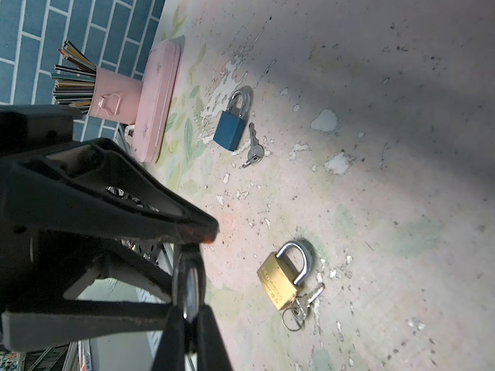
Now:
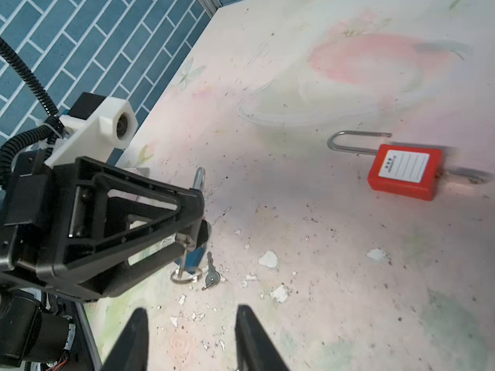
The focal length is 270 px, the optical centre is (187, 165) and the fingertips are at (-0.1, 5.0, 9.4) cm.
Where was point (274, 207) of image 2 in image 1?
[335, 45]
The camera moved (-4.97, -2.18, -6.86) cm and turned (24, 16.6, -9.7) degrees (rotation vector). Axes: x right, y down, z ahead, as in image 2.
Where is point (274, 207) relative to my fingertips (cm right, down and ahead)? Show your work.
Match in image 1: (335, 45)
Lens distortion: small
With the camera's turn undone = (335, 45) rotated by (-24, -16.6, 9.7) degrees = (244, 187)
Parallax in x = 244 − 274 = -30 px
Pixels from centre = 244 − 187 = 57 px
Depth = (focal length × move right − pixels from centre × move ahead) / parallax = (270 × (-4.97) − 57 × (-6.86)) / (-30) = (-1341.9 − (-391.02)) / (-30) = -950.88 / (-30) = 31.7 cm
Right of the camera ≈ 10.1 cm
Down from the camera ≈ 4.6 cm
From the fingertips = (right, down, depth) − fingertips = (10.1, 4.6, 31.7) − (-0.1, 5.0, 9.4) = (10.2, -0.4, 22.3) cm
Is that point where the fingertips would close? no
